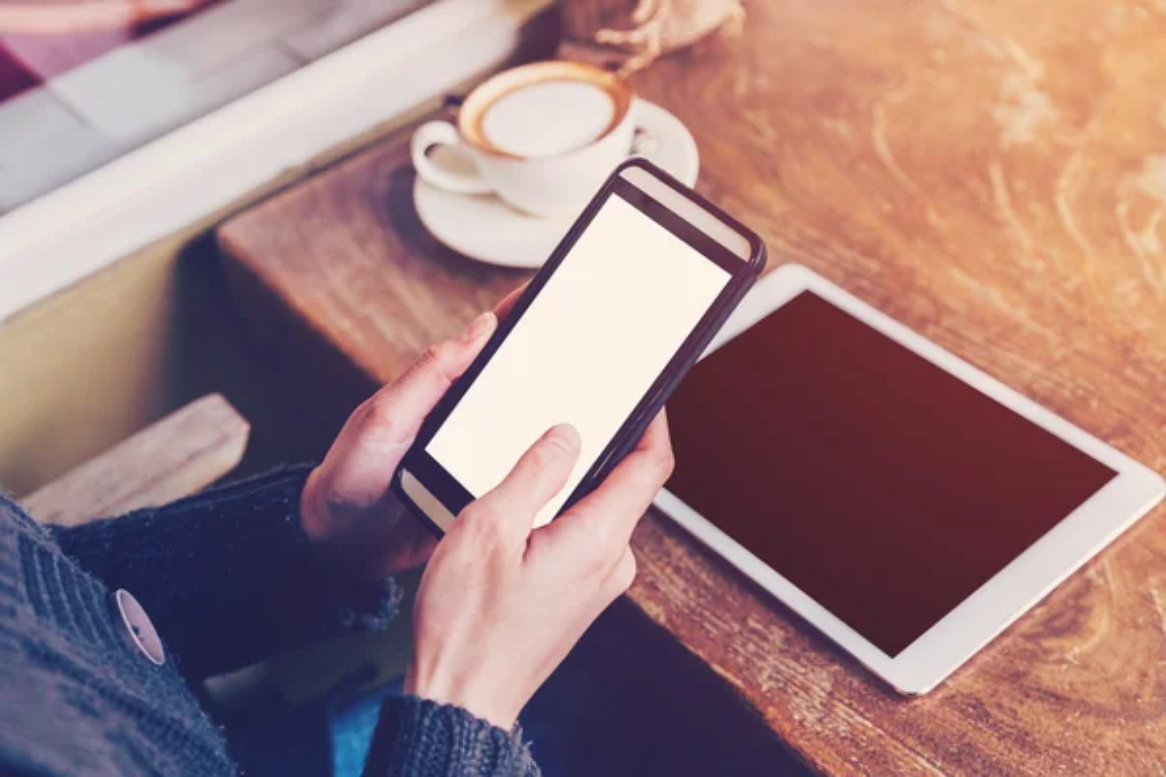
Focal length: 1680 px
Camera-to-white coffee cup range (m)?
0.812 m
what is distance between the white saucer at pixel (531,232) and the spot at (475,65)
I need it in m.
0.193 m
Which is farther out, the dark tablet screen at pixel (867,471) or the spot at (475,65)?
the spot at (475,65)
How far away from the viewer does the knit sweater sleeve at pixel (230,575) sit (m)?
0.733 m
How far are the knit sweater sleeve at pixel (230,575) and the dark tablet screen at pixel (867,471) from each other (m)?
0.279 m
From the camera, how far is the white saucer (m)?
0.817 m
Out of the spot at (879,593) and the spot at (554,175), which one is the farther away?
the spot at (554,175)
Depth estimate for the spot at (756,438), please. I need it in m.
0.728 m
